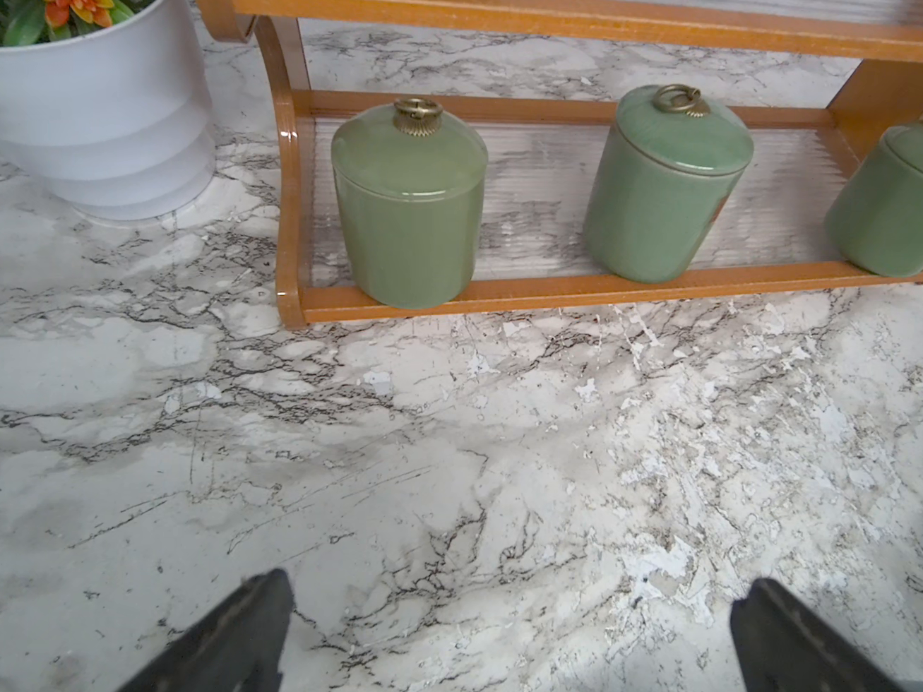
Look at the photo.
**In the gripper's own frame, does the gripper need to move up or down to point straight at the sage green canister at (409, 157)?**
Up

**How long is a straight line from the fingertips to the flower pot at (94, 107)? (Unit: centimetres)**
Approx. 28.0 centimetres

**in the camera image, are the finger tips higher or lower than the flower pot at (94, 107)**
Lower

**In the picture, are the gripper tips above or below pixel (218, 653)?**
Above

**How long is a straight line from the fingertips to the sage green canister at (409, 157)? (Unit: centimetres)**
Approx. 17.9 centimetres

